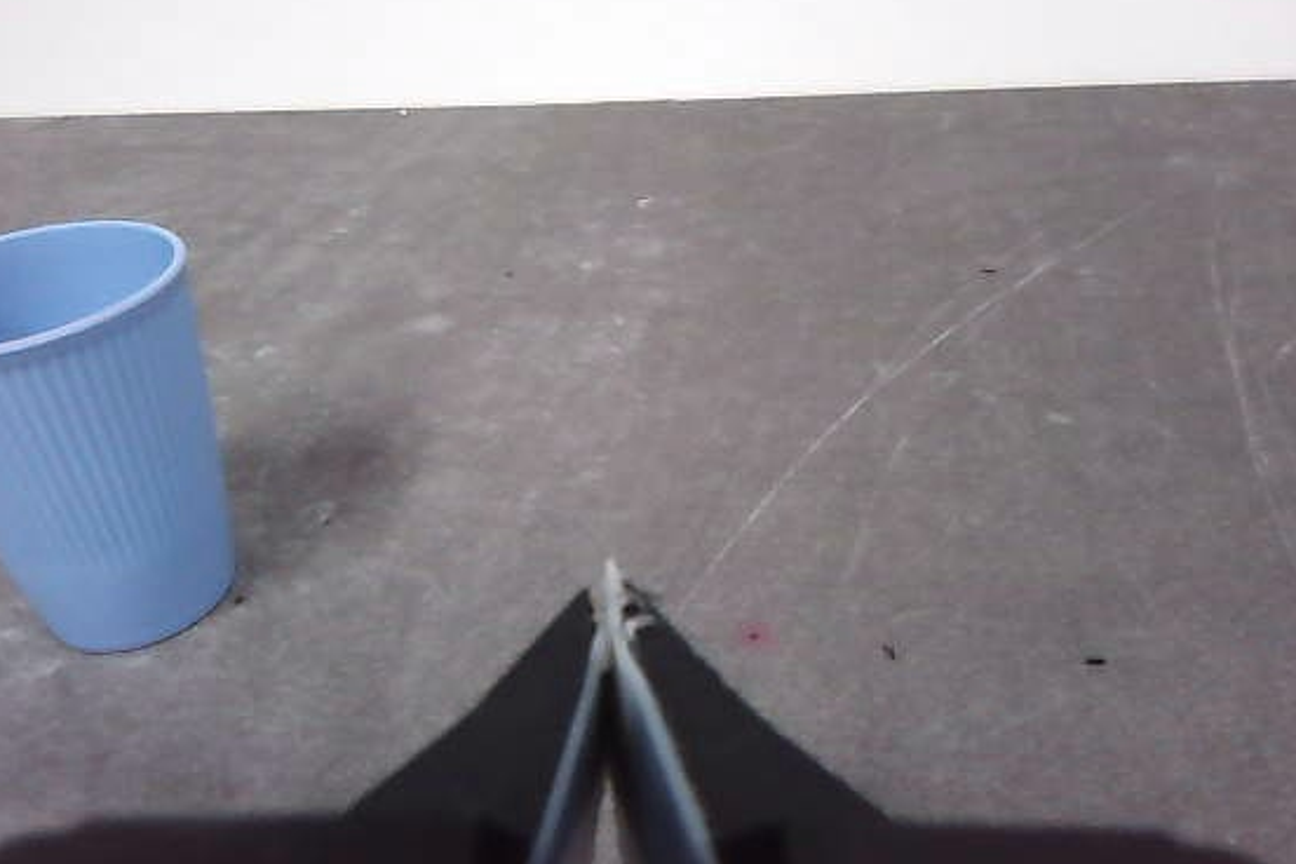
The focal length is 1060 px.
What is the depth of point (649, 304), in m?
0.473
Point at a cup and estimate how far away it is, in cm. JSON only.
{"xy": [64, 440], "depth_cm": 23.4}
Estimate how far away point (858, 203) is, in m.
0.550
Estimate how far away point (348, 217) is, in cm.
58.5
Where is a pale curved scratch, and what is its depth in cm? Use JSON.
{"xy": [937, 341], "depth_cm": 42.4}
